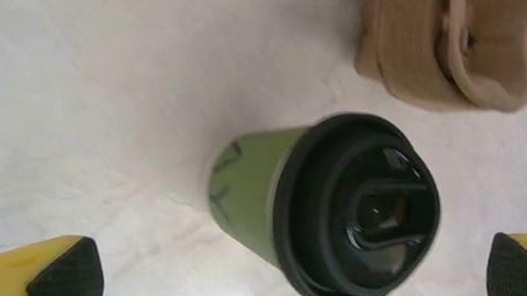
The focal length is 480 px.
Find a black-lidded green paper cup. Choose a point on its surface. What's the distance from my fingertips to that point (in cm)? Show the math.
Where the fingertips would meet: at (294, 260), depth ≈ 9.3 cm
Black-lidded green paper cup: at (334, 198), depth ≈ 19.8 cm
Forward = object depth - fingertip depth = 19.8 - 9.3 = 10.5 cm
Right of the fingertips ≈ 1.7 cm
Down from the fingertips ≈ 1.4 cm
Straight-line distance = √(forward² + right² + down²) = √(10.5² + 1.7² + 1.4²) = 10.7 cm
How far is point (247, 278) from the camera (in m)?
0.306
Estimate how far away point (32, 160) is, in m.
0.240
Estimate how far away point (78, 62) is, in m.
0.256
